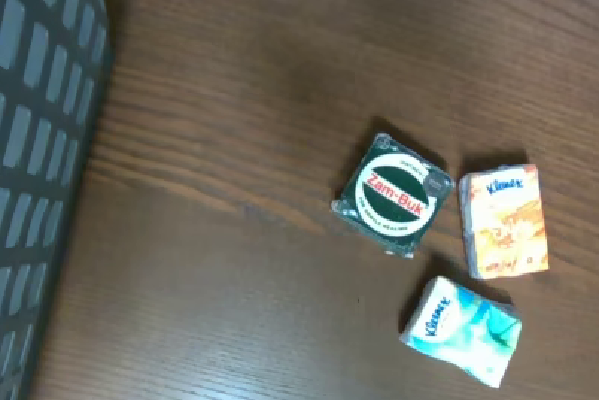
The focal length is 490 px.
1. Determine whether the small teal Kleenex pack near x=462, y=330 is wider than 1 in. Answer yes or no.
Yes
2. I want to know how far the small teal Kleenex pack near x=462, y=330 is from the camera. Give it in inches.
About 13 in from the camera.
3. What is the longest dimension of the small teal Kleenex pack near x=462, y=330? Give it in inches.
Best guess, 3 in.
